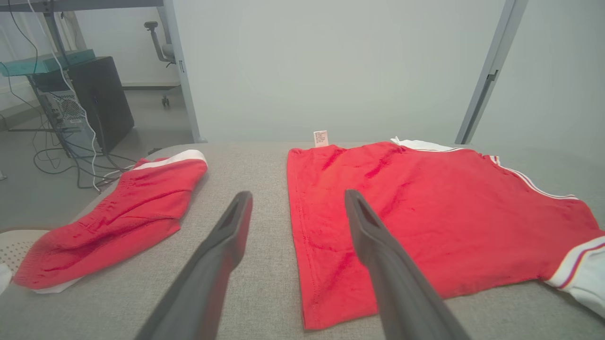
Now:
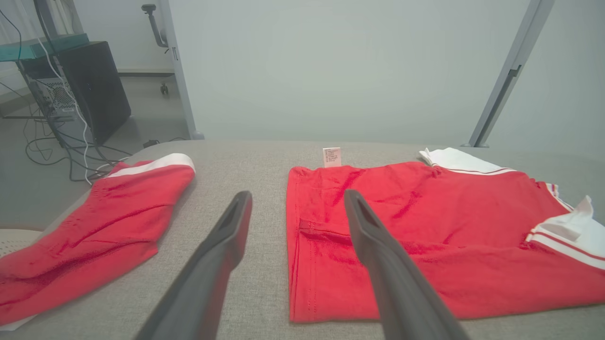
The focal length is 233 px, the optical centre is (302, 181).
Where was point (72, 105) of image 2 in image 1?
[79, 116]
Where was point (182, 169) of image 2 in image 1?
[196, 162]
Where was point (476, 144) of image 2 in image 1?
[462, 143]
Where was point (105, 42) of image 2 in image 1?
[110, 57]
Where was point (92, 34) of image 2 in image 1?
[96, 50]
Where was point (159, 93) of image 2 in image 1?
[160, 105]
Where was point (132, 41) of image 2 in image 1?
[133, 56]
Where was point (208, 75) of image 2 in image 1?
[212, 85]
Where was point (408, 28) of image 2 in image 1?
[393, 39]
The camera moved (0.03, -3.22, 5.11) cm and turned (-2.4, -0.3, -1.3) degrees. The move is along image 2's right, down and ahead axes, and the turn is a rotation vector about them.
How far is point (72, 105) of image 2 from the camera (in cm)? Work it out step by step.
Match in image 1: (79, 116)
Lens distortion: too large to triangulate
Depth by eye ~ 107.7 cm
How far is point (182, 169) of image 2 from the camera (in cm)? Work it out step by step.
Match in image 1: (196, 162)
Lens distortion: small
Corrected for the turn = (196, 162) rotated by (2.4, 0.3, 1.3) degrees = (198, 150)
Disparity in y = 150 - 169 = -19 px
Pixels from centre = 150 - 181 = -31 px
Depth = (focal length * move down - pixels from centre * move ahead) / disparity = (233 * (-3.22) - (-31) * 5.11) / (-19) = (-750.26 - (-158.41)) / (-19) = -591.85 / (-19) = 31.2 cm
